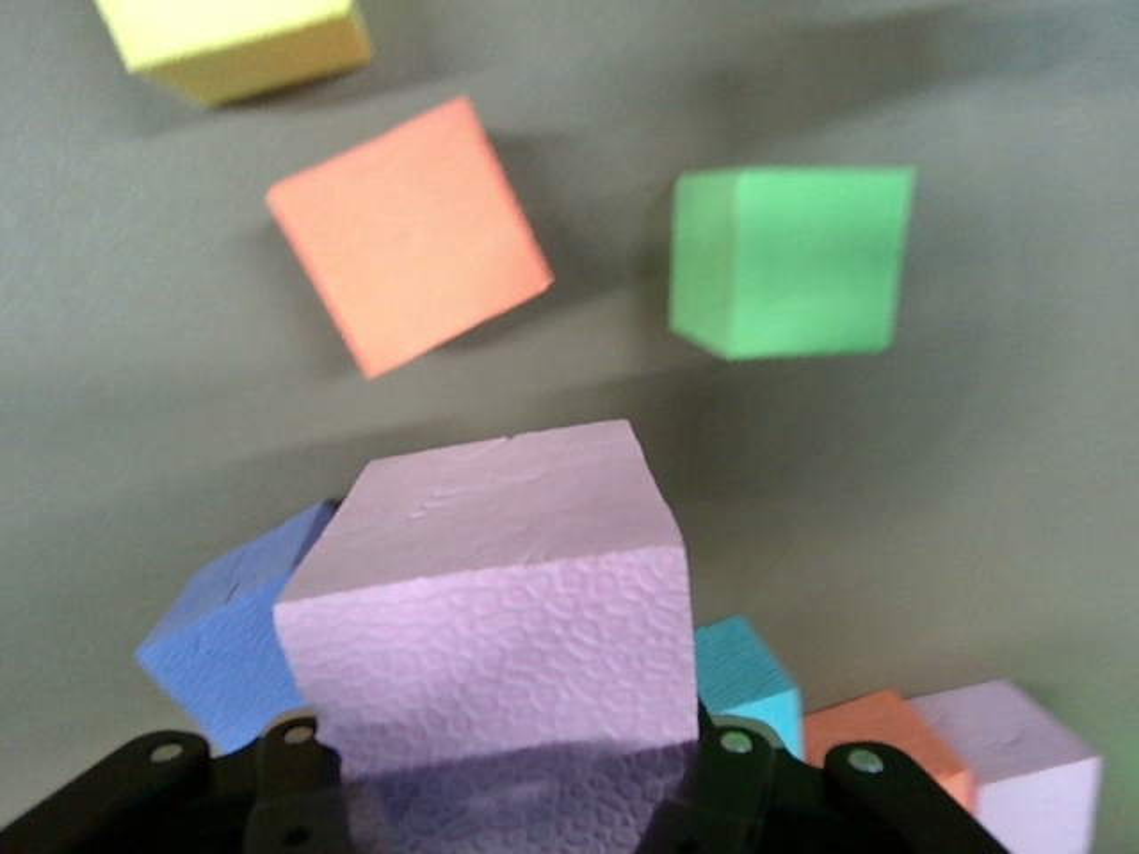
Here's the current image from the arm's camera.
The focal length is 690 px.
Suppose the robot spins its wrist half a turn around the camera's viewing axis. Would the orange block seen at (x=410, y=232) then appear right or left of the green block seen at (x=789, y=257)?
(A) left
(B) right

(B) right

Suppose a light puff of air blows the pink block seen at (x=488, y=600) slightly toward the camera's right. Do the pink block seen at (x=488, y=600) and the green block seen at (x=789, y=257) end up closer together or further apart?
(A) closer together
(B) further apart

(A) closer together

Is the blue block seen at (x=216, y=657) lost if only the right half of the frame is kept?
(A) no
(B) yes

(B) yes

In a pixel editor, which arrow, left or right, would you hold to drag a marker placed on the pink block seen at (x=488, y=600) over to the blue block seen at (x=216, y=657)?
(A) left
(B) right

(A) left

